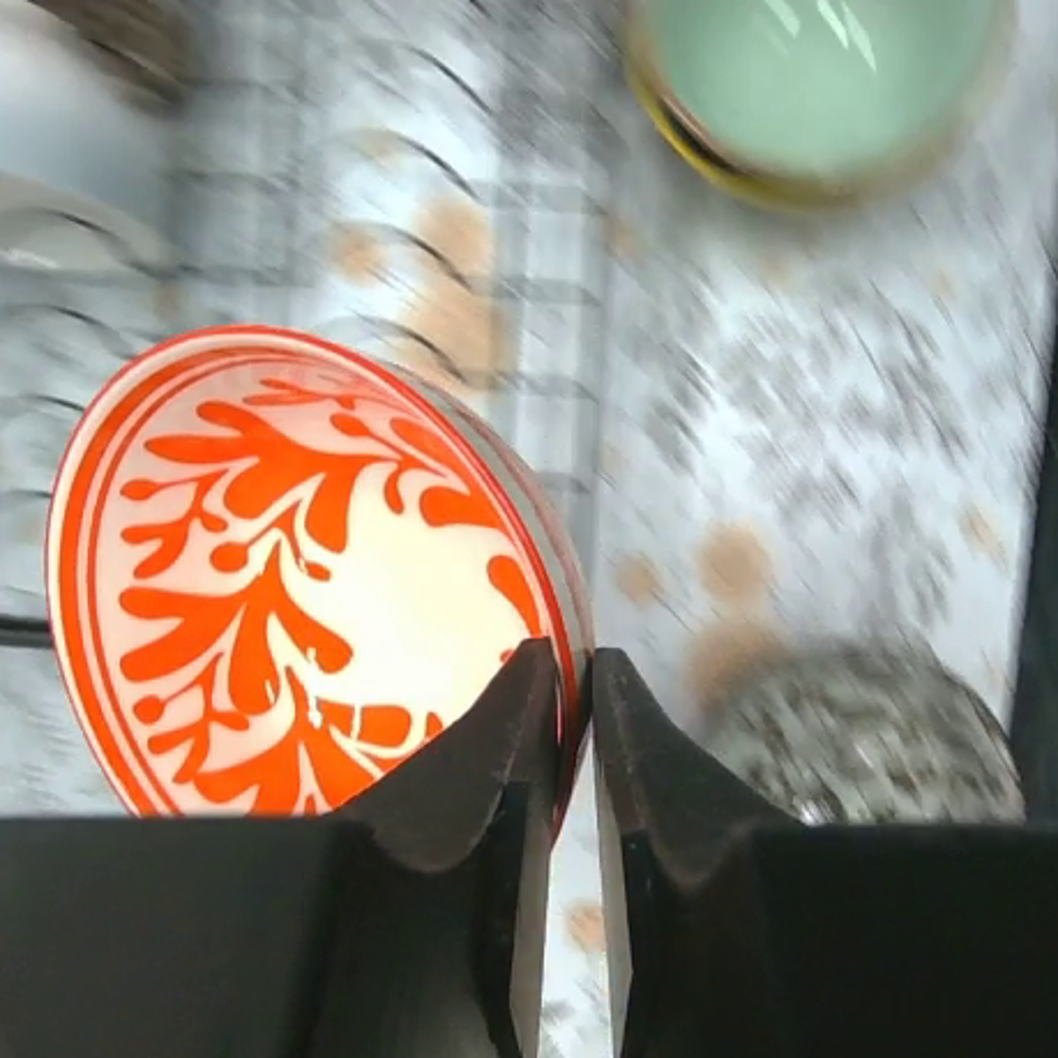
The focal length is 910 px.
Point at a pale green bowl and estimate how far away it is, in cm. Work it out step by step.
Pixel: (817, 91)
Edges: (655, 91), (985, 91)
Apparent span = 985 - 655 = 330 px
True span ≈ 10.8 cm
Distance from the camera = focal length * true span / apparent span = 910 * 10.8 / 330 = 29.8 cm
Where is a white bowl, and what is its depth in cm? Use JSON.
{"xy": [8, 153], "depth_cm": 25.2}
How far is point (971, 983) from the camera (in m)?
0.030
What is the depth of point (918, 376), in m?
0.361
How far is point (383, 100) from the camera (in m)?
0.368
